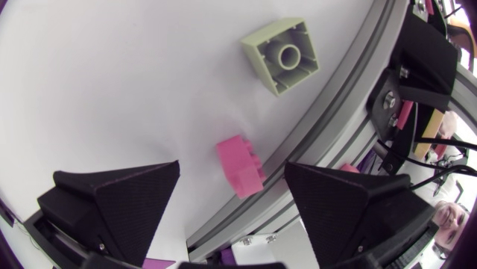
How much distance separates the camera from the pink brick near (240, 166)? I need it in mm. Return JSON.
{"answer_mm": 99}

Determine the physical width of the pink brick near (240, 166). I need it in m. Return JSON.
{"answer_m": 0.024}

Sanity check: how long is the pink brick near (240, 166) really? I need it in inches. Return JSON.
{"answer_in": 1.7}

